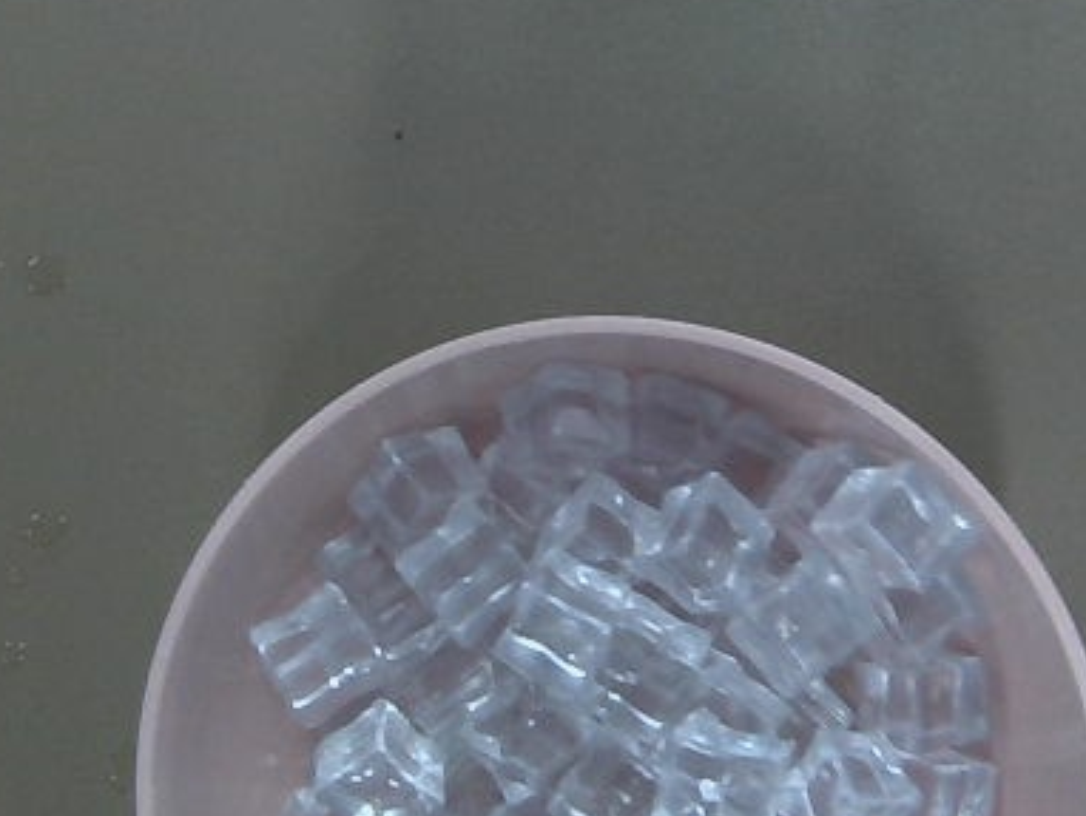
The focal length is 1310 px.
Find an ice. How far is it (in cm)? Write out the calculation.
Position in the image: (379, 769)
Edges: (342, 811), (420, 733)
Size in the image = √((420 − 342)² + (811 − 733)²) = 110 px
Real size ≈ 2.6 cm
Distance = focal length × real size ÷ size in the image = 1310 × 2.6 ÷ 110 = 31.0 cm
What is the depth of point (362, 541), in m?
0.312
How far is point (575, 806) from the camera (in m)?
0.303
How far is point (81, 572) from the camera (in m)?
0.383
